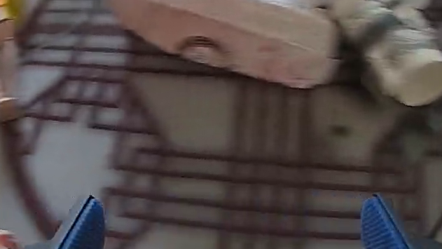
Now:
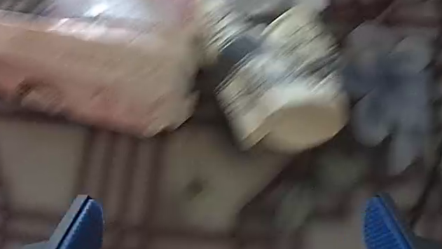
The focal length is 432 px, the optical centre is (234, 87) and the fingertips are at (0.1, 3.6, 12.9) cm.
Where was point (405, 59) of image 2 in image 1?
out of view
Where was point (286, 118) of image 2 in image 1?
[421, 74]
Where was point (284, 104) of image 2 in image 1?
[421, 62]
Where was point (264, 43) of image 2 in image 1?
[404, 21]
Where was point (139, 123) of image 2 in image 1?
[295, 80]
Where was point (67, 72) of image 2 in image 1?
[244, 30]
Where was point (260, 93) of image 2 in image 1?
[403, 58]
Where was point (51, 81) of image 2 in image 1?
[225, 37]
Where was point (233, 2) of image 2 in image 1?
out of view
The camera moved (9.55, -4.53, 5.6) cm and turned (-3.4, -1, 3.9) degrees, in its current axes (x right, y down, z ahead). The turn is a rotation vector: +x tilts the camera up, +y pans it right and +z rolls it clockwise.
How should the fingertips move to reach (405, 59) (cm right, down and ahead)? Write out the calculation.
Same point in image 1: out of view, so can't triangulate
Estimated depth: about 25.0 cm
Right of the camera: about 10.4 cm
Down from the camera: about -1.7 cm
Offset = (right, down, depth) - fingertips = (10.4, -1.7, 25.0) - (0.1, 3.6, 12.9) = (10.3, -5.3, 12.1) cm
Would the fingertips close on that exact spot? no
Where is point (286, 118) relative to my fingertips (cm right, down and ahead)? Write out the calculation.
Same point in image 1: (421, 74)
Lens distortion: too large to triangulate
Estimated depth: about 19.3 cm
Right of the camera = (x - centre x) * depth / focal length = (286 - 234) * 19.3 / 432 = 2.3 cm
Down from the camera = (y - centre y) * depth / focal length = (118 - 87) * 19.3 / 432 = 1.4 cm
Offset = (right, down, depth) - fingertips = (2.3, 1.4, 19.3) - (0.1, 3.6, 12.9) = (2.2, -2.2, 6.4) cm
Would the fingertips close on that exact spot? no
